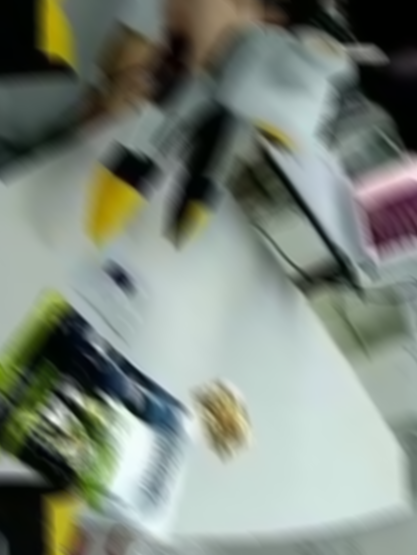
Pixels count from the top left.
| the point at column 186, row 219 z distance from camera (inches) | 11.5 |
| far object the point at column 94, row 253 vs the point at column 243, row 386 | point at column 243, row 386 |
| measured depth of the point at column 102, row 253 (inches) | 11.8 |
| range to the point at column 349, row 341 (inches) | 135.7 |
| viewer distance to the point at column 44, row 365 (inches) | 8.3 |
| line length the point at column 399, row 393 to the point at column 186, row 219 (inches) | 102.1 |
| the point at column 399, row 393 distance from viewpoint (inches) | 88.8 |
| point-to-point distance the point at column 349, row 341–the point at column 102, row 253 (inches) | 140.8 |
